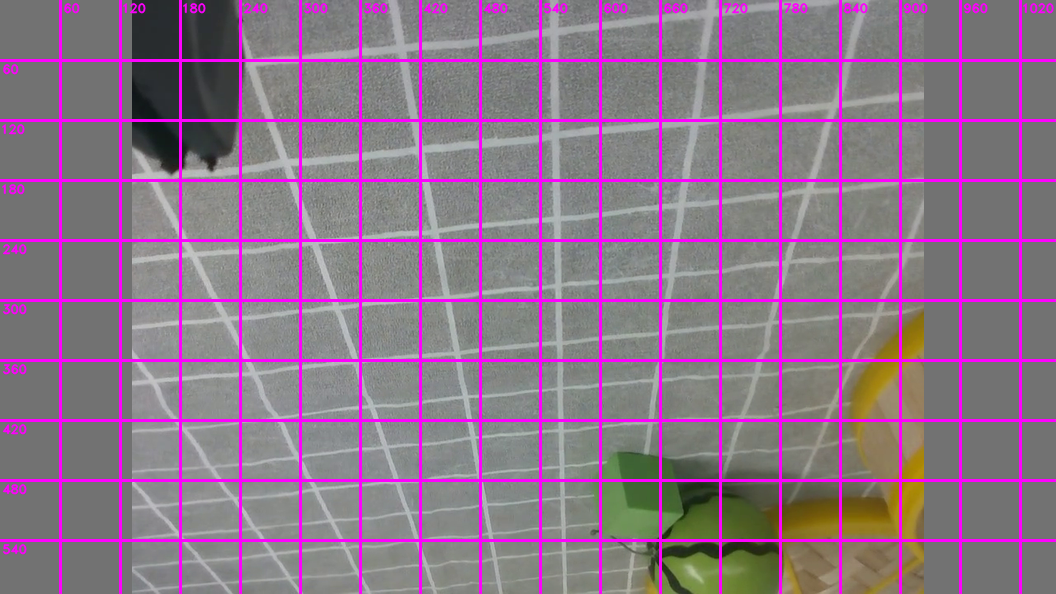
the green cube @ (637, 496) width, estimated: 2in.
